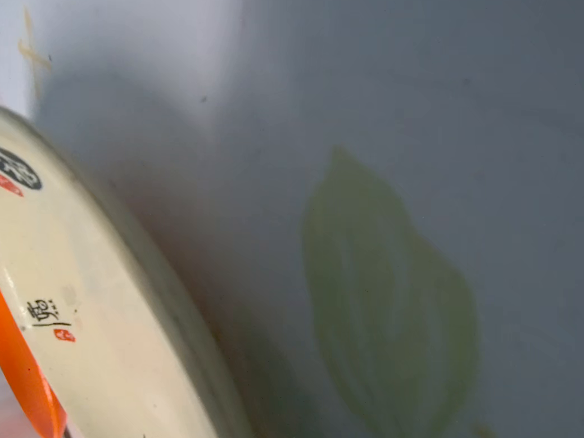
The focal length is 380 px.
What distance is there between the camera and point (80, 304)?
14.0 centimetres

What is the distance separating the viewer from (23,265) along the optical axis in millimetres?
146

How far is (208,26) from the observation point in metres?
0.078

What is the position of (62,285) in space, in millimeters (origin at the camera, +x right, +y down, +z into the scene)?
(-91, 25, 140)

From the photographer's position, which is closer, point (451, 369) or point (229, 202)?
point (451, 369)

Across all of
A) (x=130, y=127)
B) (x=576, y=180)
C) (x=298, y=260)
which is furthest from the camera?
(x=130, y=127)

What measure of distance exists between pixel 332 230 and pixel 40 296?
14.3 centimetres

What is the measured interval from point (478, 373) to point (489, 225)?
0.069 feet

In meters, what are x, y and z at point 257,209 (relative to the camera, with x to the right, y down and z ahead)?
(-0.007, -0.001, 0.079)

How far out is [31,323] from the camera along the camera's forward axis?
6.27 inches

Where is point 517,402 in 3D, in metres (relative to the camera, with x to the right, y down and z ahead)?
(0.032, 0.025, 0.054)

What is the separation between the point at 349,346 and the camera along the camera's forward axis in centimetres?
7.0

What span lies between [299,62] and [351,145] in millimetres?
16

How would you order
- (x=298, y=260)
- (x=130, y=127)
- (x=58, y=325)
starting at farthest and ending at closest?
1. (x=58, y=325)
2. (x=130, y=127)
3. (x=298, y=260)

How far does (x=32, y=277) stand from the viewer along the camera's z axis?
14.7cm

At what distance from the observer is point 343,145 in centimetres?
6.4

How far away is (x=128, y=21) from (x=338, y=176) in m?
0.064

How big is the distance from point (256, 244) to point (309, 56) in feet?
0.113

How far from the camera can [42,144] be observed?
8.1 centimetres

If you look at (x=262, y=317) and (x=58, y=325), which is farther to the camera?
(x=58, y=325)

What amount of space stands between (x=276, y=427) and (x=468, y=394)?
0.163ft

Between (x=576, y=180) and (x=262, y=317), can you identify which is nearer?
(x=576, y=180)

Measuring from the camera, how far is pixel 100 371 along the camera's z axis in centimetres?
14.8
